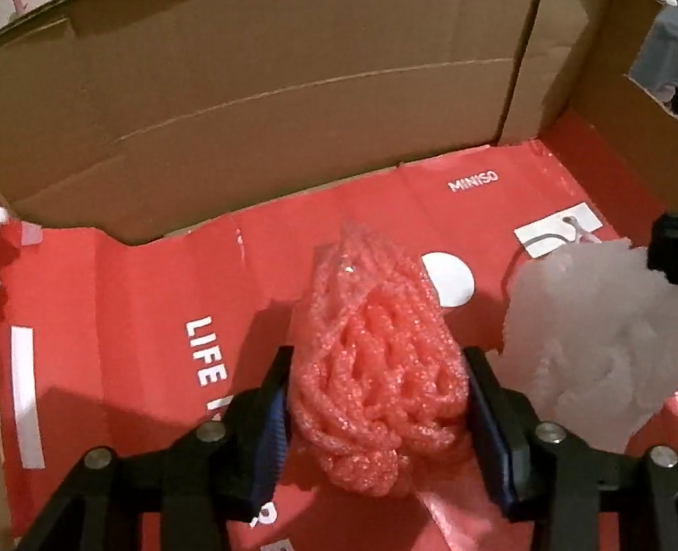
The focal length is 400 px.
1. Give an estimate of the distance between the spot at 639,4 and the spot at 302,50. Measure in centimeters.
19.8 cm
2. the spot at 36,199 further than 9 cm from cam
Yes
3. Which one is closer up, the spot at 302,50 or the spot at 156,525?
The spot at 156,525
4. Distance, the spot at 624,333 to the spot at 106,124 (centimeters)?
20.8 cm
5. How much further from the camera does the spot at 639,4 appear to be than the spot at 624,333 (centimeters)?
4.2 cm
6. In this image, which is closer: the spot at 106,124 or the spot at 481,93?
The spot at 106,124
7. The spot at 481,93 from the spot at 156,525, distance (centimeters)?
26.3 cm
